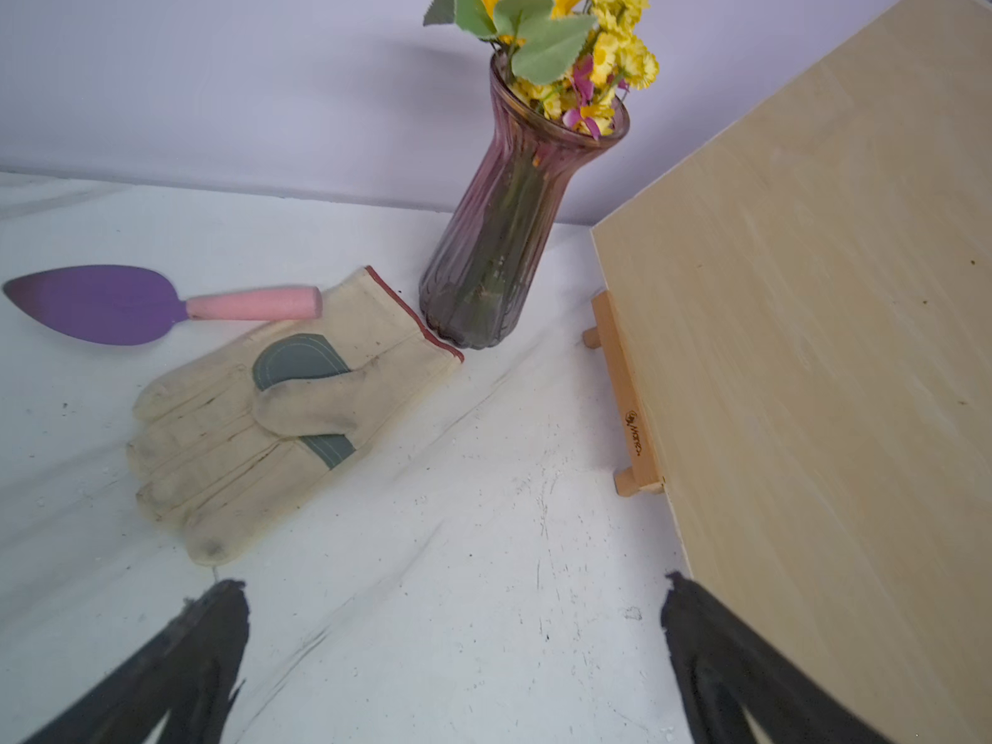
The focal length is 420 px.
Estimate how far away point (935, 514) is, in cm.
22.3
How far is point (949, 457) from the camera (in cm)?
22.3
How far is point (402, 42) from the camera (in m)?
0.384
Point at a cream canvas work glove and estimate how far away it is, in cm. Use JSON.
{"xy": [274, 411], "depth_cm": 30.8}
